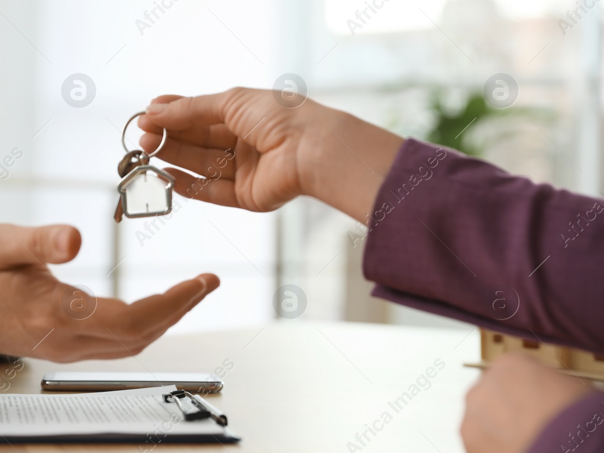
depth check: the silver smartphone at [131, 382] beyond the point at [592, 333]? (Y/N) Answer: Y
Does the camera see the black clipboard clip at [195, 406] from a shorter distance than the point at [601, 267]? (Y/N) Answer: N
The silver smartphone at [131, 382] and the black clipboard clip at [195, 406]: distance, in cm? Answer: It's about 11.8 centimeters.
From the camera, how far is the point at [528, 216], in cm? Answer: Depth: 64.4 centimeters.
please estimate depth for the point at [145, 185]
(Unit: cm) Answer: Somewhere near 75.2 centimeters.
